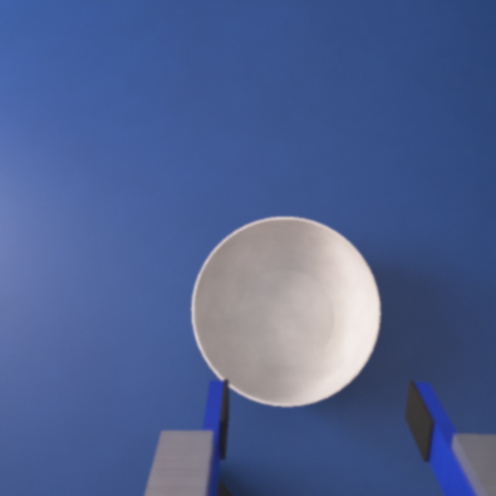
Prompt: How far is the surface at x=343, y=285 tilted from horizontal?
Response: Around 54°.

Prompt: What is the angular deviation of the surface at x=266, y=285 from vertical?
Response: Around 90°.

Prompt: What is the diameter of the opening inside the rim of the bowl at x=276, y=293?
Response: Around 4.9 inches.

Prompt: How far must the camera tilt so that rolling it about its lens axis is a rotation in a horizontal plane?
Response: Around 17°.

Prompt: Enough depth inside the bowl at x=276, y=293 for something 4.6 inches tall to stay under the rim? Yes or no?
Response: No.

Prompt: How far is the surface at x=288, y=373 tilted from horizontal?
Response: Around 46°.

